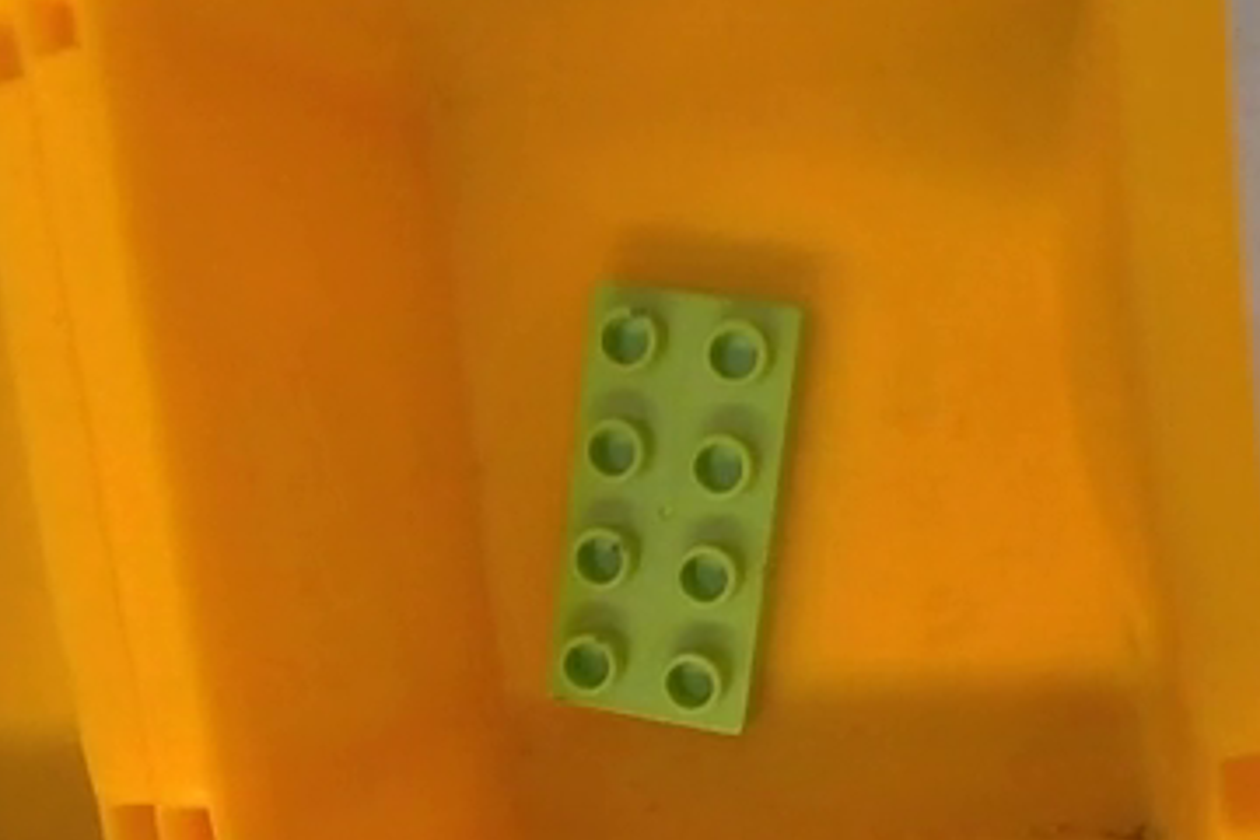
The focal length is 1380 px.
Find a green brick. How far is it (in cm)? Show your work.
Pixel: (687, 376)
Endpoints: (648, 715), (700, 295)
Size in pixels = √((700 − 648)² + (715 − 295)²) = 423 px
Actual size ≈ 6.3 cm
Distance from the camera = focal length × actual size ÷ size in pixels = 1380 × 6.3 ÷ 423 = 20.6 cm
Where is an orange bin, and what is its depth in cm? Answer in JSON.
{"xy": [134, 155], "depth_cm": 14.5}
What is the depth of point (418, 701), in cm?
19.6
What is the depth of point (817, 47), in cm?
19.7
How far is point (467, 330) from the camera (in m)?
0.215
